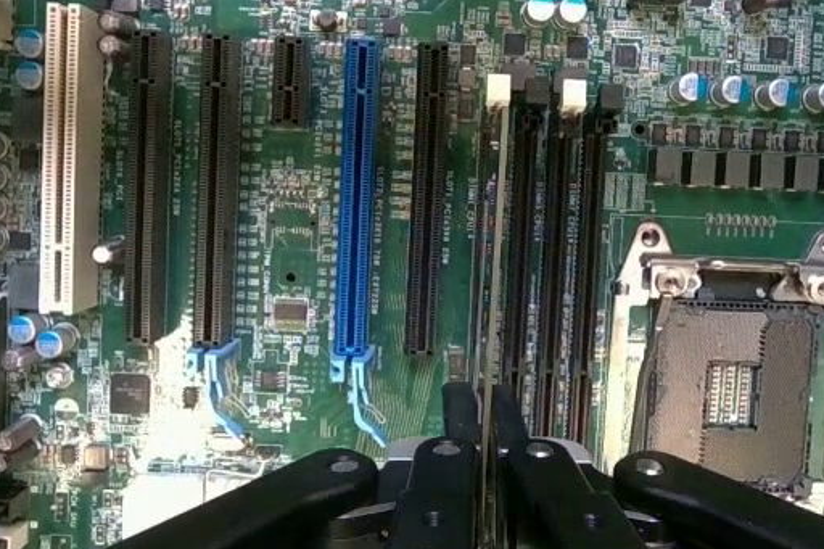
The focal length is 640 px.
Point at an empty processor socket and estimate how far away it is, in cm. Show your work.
Location: (737, 372)
Edge pixels: (646, 385), (807, 395)
Apparent size = sqrt((807 - 646)**2 + (395 - 385)**2) = 161 px
True size ~ 5.0 cm
Distance = focal length * true size / apparent size = 640 * 5.0 / 161 = 19.9 cm
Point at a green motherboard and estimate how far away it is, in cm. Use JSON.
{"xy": [303, 350], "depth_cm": 19.1}
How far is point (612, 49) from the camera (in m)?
0.188
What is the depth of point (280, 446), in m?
0.192
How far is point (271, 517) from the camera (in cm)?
8.6
